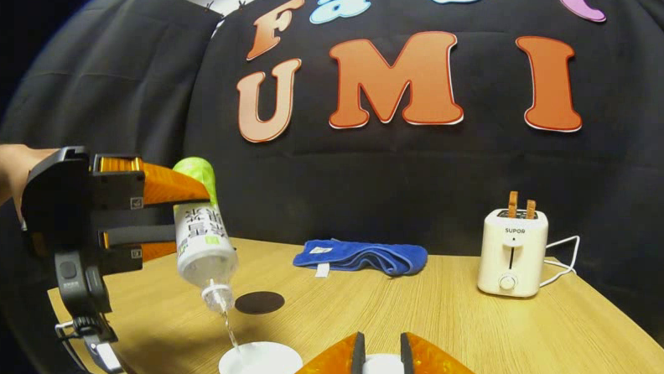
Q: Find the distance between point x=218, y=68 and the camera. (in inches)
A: About 37.4 inches
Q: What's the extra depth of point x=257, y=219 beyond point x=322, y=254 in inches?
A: About 8.2 inches
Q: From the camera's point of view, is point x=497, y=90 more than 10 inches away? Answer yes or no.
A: Yes
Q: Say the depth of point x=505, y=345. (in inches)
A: About 8.7 inches
